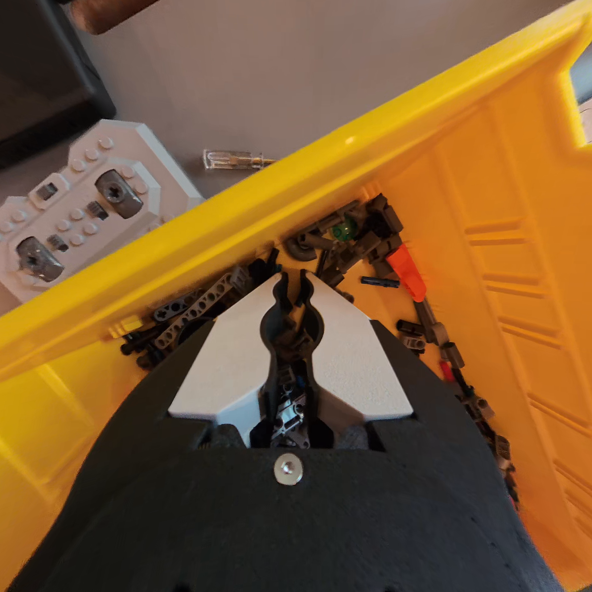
(1) How much distance lies between the yellow bin @ (224, 224) and the spot at pixel (375, 217), point to point?
Solution: 111 millimetres
(2) Give me the depth of the yellow bin @ (224, 224).
Solution: 60 millimetres
(3) What is the distance between the spot at pixel (574, 176) and the spot at pixel (404, 214), measured point to point?
Solution: 72 millimetres
(4) How much larger is the depth of the spot at pixel (461, 20) than that of the spot at pixel (548, 319)?
Solution: 46 millimetres
(5) Report the depth difference of the spot at pixel (16, 303) with respect to the spot at pixel (4, 108).
Solution: 34 millimetres
